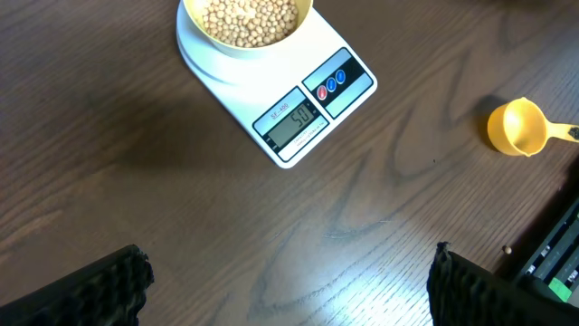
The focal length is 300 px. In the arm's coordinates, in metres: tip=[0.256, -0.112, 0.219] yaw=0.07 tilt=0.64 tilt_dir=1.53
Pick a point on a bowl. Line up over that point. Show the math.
Bowl: at (240, 52)
Spot straight below the gripper: (273, 232)
Error right in the picture ≈ -0.035 m
Error up in the picture ≈ 0.166 m
Picture right, in the arm's axes = (cos(yaw), sin(yaw)) = (cos(0.07), sin(0.07)) = (0.998, 0.070)
Picture up, in the arm's axes = (-sin(yaw), cos(yaw)) = (-0.070, 0.998)
Move = error right × picture right + error up × picture up = -0.035 × (0.998, 0.070) + 0.166 × (-0.070, 0.998) = (-0.047, 0.163) m
New position = tip + move = (0.256, -0.112) + (-0.047, 0.163) = (0.209, 0.051) m
Length of the move = √((-0.047)² + 0.163²) = 0.170 m
Lined up before the move (within 0.02 m)? 0.170 ≥ 0.02, so no
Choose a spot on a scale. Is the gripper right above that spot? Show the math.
Scale: at (292, 91)
Spot straight below the gripper: (273, 232)
Error right in the picture ≈ 0.018 m
Error up in the picture ≈ 0.151 m
Picture right, in the arm's axes = (cos(yaw), sin(yaw)) = (cos(0.07), sin(0.07)) = (0.998, 0.070)
Picture up, in the arm's axes = (-sin(yaw), cos(yaw)) = (-0.070, 0.998)
Move = error right × picture right + error up × picture up = 0.018 × (0.998, 0.070) + 0.151 × (-0.070, 0.998) = (0.007, 0.152) m
New position = tip + move = (0.256, -0.112) + (0.007, 0.152) = (0.263, 0.040) m
Length of the move = √(0.007² + 0.152²) = 0.152 m
Lined up (within 0.02 m)? 0.152 ≥ 0.02, so no
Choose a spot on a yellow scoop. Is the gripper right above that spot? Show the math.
Yellow scoop: at (521, 129)
Spot straight below the gripper: (273, 232)
Error right in the picture ≈ 0.297 m
Error up in the picture ≈ 0.121 m
Picture right, in the arm's axes = (cos(yaw), sin(yaw)) = (cos(0.07), sin(0.07)) = (0.998, 0.070)
Picture up, in the arm's axes = (-sin(yaw), cos(yaw)) = (-0.070, 0.998)
Move = error right × picture right + error up × picture up = 0.297 × (0.998, 0.070) + 0.121 × (-0.070, 0.998) = (0.288, 0.142) m
New position = tip + move = (0.256, -0.112) + (0.288, 0.142) = (0.544, 0.030) m
Length of the move = √(0.288² + 0.142²) = 0.321 m
Lined up (within 0.02 m)? 0.321 ≥ 0.02, so no
